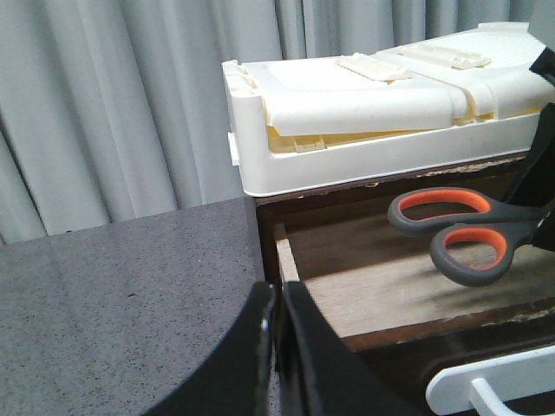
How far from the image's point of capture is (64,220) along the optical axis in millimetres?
782

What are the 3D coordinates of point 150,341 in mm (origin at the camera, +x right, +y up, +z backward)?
(-147, -175, -497)

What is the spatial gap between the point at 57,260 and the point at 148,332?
282 mm

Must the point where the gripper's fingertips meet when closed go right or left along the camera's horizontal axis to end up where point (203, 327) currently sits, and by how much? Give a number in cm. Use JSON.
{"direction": "left", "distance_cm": 8.8}

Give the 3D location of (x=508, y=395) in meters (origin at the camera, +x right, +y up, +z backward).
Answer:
(0.110, -0.098, -0.205)

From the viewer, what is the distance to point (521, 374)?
202mm

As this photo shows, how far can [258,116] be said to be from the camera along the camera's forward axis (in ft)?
0.932

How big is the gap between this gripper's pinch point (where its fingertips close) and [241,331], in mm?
33

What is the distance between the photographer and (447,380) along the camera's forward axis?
0.652 feet

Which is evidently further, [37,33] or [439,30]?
[439,30]

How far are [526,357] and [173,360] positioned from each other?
0.368 metres

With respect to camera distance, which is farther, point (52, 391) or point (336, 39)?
point (336, 39)

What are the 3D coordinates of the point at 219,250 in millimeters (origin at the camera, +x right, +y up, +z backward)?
(-91, -93, -669)

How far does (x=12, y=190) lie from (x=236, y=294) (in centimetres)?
45.6

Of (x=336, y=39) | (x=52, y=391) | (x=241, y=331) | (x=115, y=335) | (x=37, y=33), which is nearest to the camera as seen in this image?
(x=241, y=331)

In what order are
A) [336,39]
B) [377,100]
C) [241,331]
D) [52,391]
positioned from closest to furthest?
[241,331]
[377,100]
[52,391]
[336,39]

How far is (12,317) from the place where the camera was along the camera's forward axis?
572 millimetres

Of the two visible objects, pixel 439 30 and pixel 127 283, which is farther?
pixel 439 30

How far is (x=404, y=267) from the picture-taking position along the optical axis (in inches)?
13.54

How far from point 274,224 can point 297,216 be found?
1.37 inches

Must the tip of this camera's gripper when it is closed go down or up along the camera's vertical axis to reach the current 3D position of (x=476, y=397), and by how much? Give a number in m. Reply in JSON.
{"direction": "down", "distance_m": 0.062}

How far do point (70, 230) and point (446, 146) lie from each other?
70.7 cm

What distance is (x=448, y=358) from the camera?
198 millimetres

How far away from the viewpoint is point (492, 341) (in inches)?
7.79

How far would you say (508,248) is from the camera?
0.235m

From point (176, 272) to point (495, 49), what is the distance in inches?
19.11

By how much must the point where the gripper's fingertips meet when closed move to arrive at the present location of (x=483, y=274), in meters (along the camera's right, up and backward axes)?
(0.106, -0.010, -0.105)
